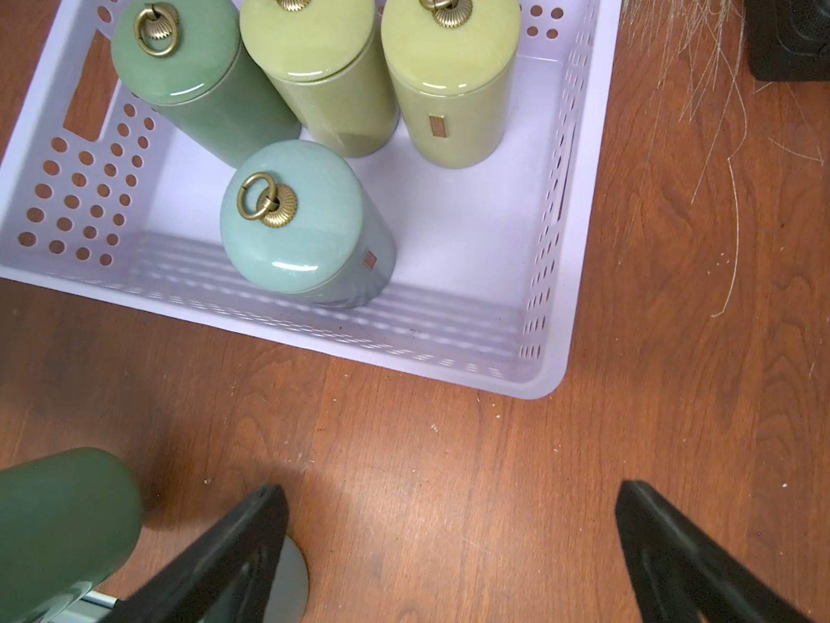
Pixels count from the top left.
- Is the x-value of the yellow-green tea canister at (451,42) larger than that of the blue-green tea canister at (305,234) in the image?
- yes
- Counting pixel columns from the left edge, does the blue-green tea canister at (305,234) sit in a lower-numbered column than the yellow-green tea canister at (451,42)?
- yes
